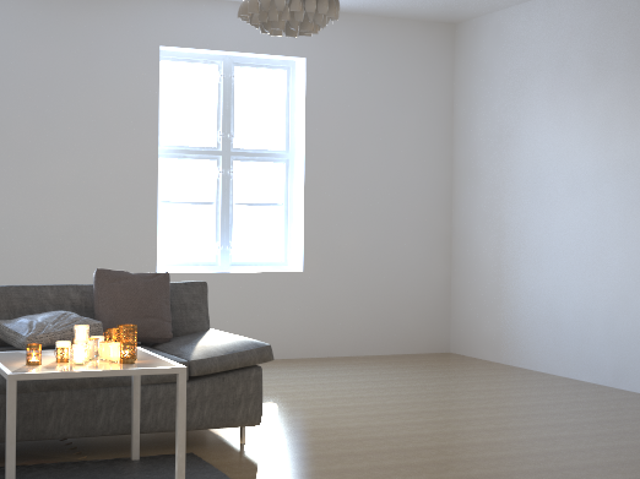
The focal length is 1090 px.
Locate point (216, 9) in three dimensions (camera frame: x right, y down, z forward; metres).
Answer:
(-0.80, -1.78, 8.35)

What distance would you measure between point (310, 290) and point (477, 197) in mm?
1562

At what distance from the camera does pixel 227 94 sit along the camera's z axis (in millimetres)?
8612

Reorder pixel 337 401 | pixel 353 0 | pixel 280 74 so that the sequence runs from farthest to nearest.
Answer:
pixel 280 74 → pixel 353 0 → pixel 337 401

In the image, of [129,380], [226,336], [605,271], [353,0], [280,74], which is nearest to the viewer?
[129,380]

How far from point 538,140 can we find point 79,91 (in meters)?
3.42

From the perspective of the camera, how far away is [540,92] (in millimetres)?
8107

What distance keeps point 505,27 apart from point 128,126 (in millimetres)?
3035

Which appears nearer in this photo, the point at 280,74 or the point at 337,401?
the point at 337,401

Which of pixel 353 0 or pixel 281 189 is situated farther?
pixel 281 189

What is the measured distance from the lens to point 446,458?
4.99m

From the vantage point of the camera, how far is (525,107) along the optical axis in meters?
8.28

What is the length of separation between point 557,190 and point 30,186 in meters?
3.81

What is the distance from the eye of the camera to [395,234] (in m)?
9.02

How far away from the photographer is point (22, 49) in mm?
7754

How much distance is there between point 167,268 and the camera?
27.7 ft

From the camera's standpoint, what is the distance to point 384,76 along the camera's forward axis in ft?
29.4

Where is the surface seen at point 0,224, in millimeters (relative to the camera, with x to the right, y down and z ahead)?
(-2271, -105, 7711)

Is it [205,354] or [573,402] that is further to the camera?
[573,402]

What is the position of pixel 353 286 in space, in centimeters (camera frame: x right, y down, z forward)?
(27, 38, 887)

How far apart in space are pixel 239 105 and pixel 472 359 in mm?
2770

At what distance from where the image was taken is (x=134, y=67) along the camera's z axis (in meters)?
8.09

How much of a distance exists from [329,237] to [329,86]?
3.99 ft
